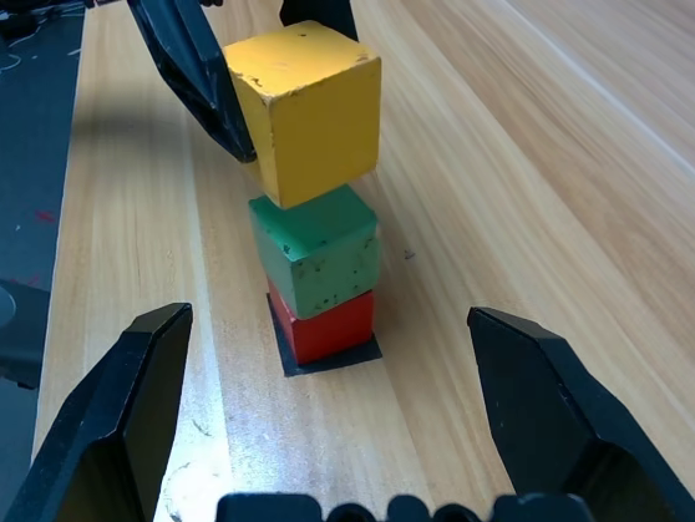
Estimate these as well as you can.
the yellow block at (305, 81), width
Best guess: 4.2 cm.
